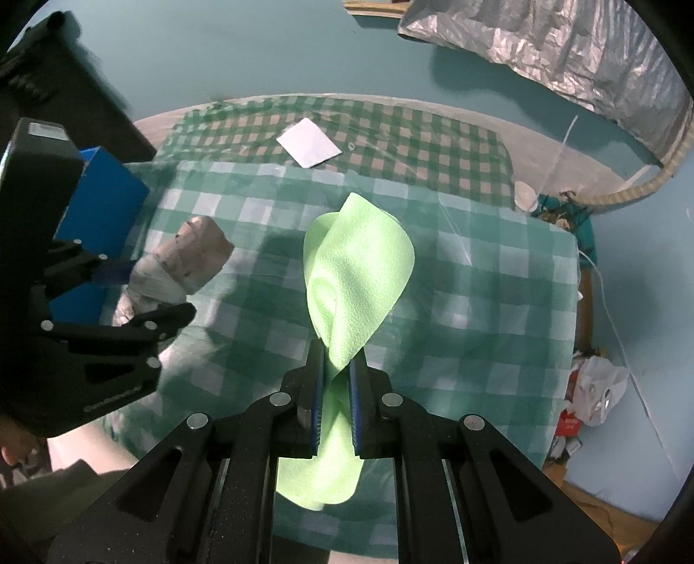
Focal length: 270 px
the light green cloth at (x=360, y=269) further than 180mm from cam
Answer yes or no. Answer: No
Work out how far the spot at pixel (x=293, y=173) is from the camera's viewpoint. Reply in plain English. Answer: From the viewpoint of this photo, the spot at pixel (x=293, y=173) is 275mm away.
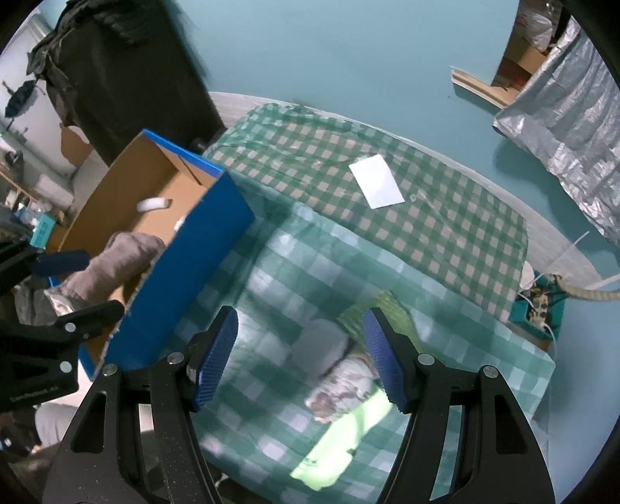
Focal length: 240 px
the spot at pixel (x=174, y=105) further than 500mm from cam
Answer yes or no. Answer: Yes
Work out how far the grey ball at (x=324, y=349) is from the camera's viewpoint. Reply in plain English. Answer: From the viewpoint of this photo, the grey ball at (x=324, y=349) is 233mm away.
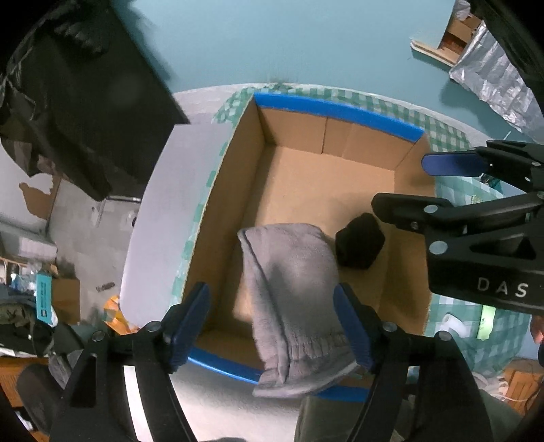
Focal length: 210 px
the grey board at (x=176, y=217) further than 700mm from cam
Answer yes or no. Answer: No
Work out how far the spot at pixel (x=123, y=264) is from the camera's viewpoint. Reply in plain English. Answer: From the viewpoint of this photo, the spot at pixel (x=123, y=264) is 1072mm away.
